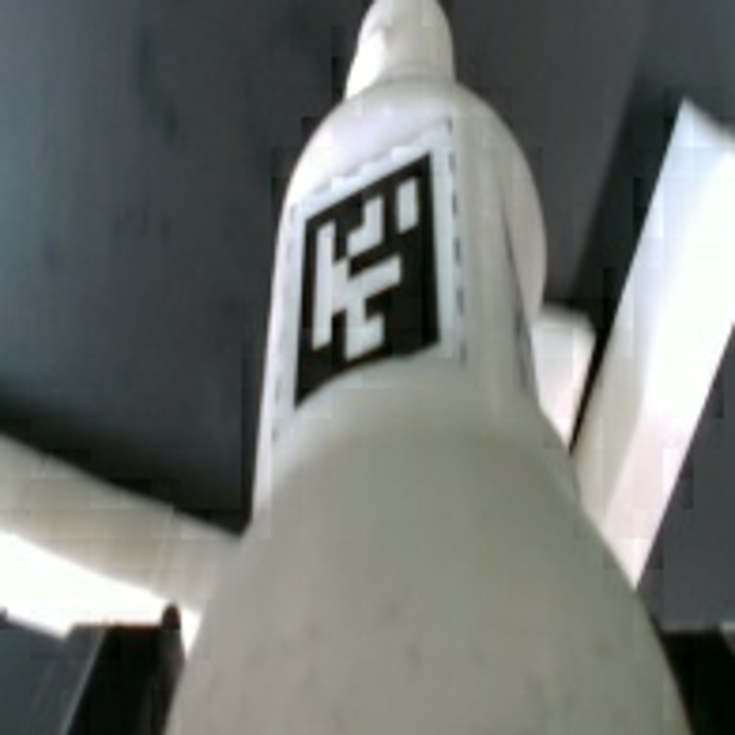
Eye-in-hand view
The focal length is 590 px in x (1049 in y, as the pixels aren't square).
What distance separates point [186, 175] from the camera? Measure in millimeters. Roughly is fine. Just the number. 210
In this photo, does point [303, 133] lie less than 260 mm from the point the shot was taken from? Yes or no? yes
What's the depth of point [620, 186] in this frame? Measure in millimeters. Roughly is fine. Just the number. 214
Tell me how far into the scene point [627, 333] sits, measured from the camera. Measure in millimeters. Roughly is fine. Just the number. 215
distance from camera to point [657, 141]? Measure in millimeters. Roughly is fine. Just the number. 210
Point [540, 367] is how far from point [687, 152]? Measure in millimeters. Roughly is fine. Just the number. 63
Let me know the depth of point [687, 152]. Measure in millimeters. Roughly is fine. Just the number. 202
Find the distance between point [540, 367] and the camera. Measure in millimeters. Roughly is fine. Just the number. 222
